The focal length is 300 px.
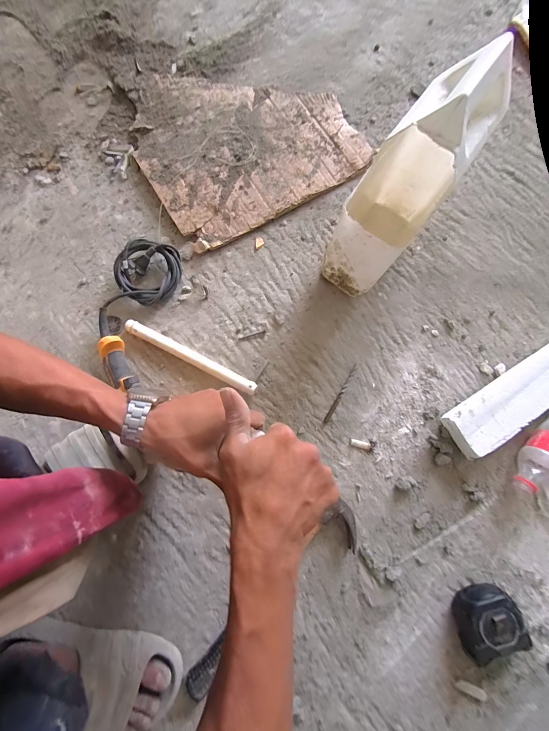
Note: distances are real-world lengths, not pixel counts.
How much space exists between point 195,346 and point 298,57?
662 mm

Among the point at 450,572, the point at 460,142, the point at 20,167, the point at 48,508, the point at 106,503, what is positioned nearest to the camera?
the point at 48,508

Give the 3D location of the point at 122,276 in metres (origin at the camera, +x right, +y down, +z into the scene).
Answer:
(-0.253, -0.147, 0.480)

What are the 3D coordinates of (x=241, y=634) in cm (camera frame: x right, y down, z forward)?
(-2.3, 17.9, 20.0)

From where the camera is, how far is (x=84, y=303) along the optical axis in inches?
19.57

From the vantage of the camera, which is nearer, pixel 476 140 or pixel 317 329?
pixel 476 140

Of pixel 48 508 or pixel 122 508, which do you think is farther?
pixel 122 508

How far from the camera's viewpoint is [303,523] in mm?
237

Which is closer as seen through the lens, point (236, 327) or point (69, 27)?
point (236, 327)

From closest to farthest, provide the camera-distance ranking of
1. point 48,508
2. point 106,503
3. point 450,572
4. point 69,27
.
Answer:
point 48,508 < point 106,503 < point 450,572 < point 69,27

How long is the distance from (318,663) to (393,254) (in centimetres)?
57.9

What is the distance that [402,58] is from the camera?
66.1cm

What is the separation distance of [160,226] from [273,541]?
54.6cm

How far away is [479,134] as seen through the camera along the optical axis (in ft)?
1.17

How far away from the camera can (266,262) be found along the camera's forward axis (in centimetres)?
54.6

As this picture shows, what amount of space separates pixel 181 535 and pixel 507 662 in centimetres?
50.7

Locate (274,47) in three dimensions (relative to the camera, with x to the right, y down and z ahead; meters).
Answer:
(-0.005, -0.681, 0.644)

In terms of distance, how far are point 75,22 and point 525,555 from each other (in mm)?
1277

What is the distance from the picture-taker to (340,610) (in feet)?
1.47

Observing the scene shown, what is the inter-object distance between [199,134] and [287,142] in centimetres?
16.9

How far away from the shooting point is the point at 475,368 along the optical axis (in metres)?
0.54

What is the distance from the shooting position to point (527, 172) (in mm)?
622

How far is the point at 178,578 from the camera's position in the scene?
43.4 cm
